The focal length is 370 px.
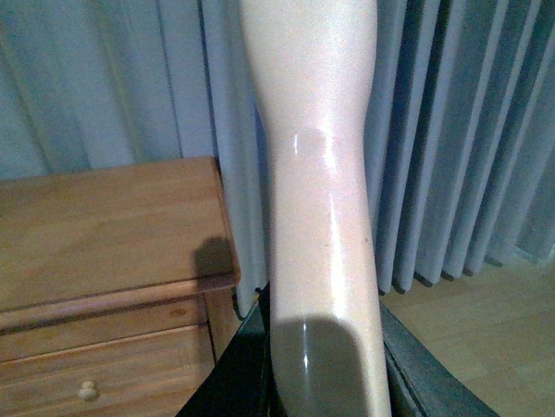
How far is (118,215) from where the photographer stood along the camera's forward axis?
60.6cm

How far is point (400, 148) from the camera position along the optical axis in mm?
938

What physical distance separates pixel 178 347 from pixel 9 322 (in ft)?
0.687

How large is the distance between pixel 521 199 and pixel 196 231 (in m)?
1.039

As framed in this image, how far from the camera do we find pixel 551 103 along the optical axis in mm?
950

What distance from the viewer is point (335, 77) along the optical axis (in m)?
0.089

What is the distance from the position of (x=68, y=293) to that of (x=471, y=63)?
93.5cm

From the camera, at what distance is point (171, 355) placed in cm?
53.8

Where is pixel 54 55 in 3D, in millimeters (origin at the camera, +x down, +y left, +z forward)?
(-278, 405, 670)

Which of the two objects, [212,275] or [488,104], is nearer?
[212,275]

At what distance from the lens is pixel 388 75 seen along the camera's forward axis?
2.696ft

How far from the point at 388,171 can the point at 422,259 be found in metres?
0.372

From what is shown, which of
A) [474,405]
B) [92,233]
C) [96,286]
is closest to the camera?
[474,405]

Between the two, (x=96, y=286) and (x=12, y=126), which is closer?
(x=96, y=286)

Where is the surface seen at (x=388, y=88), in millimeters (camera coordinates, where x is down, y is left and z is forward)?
(-274, -252, 837)

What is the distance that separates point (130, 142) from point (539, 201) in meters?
1.230

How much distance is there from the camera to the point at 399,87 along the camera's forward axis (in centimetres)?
87.5

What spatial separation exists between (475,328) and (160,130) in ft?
3.145

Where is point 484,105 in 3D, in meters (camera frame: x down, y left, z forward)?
(-0.269, -0.537, 0.945)

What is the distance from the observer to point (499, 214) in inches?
47.23

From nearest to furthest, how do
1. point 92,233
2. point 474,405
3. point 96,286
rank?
point 474,405
point 96,286
point 92,233

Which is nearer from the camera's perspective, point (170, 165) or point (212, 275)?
point (212, 275)

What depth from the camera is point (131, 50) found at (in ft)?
2.292
